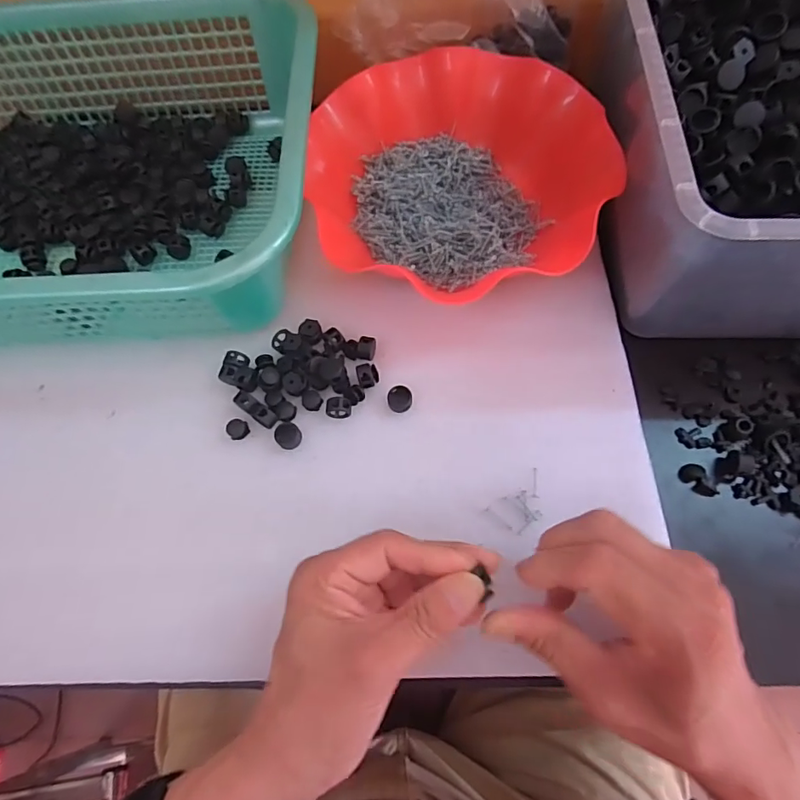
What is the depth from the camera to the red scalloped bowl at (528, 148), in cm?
37.0
